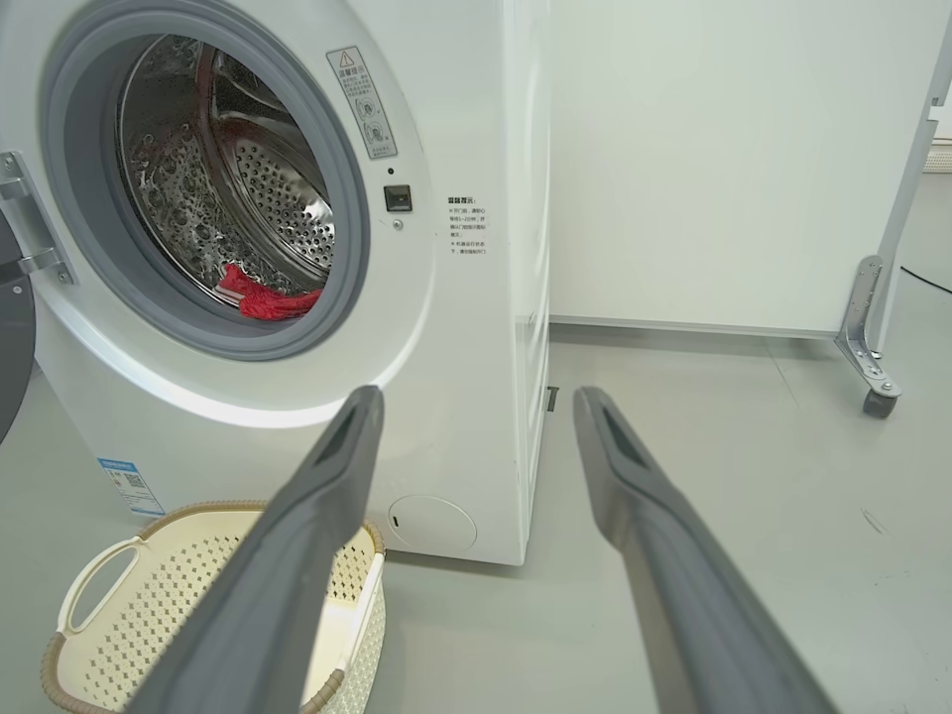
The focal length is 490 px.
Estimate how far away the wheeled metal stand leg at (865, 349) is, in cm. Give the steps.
True size ≈ 24.1 cm
Endpoints: (855, 278), (875, 416)
Size in the image = √((875 - 855)² + (416 - 278)²) = 139 px
Distance = focal length · true size / size in the image = 490 · 24.1 / 139 = 85.0 cm
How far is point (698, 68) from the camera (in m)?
0.725
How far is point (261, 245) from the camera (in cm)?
78.6
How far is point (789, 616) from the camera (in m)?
0.524
